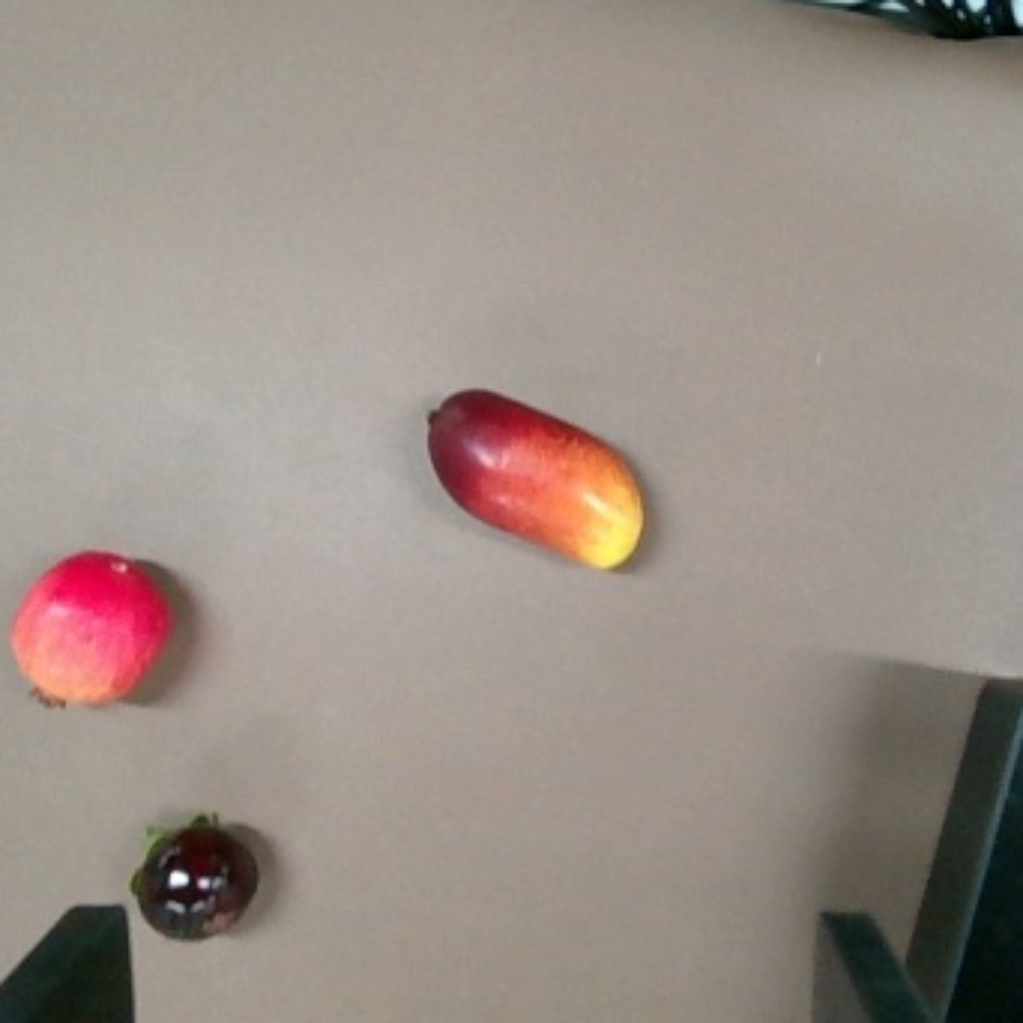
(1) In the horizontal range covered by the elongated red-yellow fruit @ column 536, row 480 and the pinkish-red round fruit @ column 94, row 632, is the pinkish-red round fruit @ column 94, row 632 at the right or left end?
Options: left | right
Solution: left
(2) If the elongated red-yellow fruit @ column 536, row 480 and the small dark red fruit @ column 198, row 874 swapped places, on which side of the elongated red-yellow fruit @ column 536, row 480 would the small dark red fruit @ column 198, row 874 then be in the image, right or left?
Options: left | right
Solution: right
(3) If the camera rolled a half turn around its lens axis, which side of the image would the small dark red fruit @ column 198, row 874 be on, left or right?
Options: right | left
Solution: right
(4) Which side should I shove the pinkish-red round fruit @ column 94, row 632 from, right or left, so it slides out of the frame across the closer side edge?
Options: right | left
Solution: right
